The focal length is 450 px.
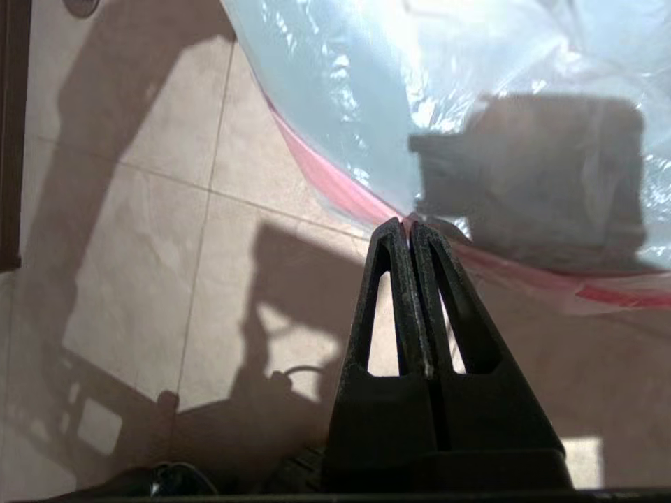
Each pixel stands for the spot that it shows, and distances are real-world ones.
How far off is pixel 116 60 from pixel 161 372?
0.378 m

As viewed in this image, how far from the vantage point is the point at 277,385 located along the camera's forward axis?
511mm

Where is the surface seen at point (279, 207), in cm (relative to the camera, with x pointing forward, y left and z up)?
(48.1, 5.7, 4.7)

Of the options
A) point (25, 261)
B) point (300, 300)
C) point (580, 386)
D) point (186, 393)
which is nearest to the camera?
point (580, 386)

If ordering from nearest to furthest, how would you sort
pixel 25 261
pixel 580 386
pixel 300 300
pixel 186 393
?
pixel 580 386 < pixel 300 300 < pixel 186 393 < pixel 25 261

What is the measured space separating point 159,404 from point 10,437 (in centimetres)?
31.8

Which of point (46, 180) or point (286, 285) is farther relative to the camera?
point (46, 180)

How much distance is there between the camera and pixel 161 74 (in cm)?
52.4

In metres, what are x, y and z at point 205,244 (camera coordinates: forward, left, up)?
(0.528, 0.146, 0.008)

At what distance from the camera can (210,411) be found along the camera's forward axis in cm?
55.7

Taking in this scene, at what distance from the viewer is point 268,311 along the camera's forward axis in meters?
0.504

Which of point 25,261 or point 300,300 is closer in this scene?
point 300,300

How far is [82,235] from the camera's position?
610mm

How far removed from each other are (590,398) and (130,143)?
56.2 cm

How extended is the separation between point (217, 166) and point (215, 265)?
111mm

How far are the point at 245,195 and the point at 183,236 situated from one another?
0.100 m

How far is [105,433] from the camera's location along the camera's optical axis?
640 mm

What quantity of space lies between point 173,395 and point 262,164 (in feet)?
1.027

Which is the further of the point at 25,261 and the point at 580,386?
the point at 25,261

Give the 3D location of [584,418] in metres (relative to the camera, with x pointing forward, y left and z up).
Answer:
(0.380, -0.221, -0.148)

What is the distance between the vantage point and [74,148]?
59.6cm

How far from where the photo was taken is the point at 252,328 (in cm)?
51.6

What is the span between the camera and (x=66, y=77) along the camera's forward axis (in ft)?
1.925
